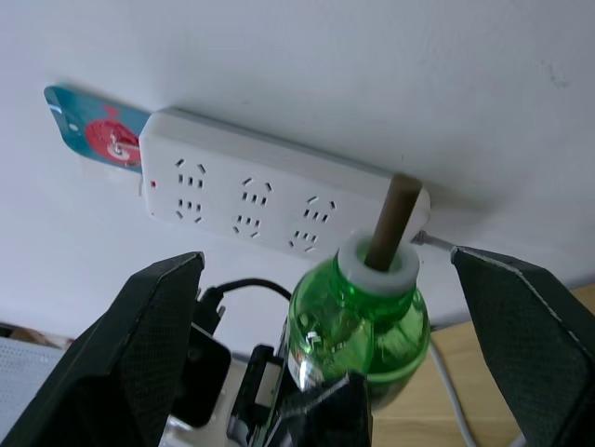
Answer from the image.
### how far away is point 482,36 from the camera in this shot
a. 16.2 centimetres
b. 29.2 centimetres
a

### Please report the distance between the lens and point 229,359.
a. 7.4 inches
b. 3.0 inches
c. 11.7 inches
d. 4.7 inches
a

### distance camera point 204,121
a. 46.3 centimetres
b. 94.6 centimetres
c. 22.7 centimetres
c

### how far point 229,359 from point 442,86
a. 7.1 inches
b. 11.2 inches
a

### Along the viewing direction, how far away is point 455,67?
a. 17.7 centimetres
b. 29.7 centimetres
a

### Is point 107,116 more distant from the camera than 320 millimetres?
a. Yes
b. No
b

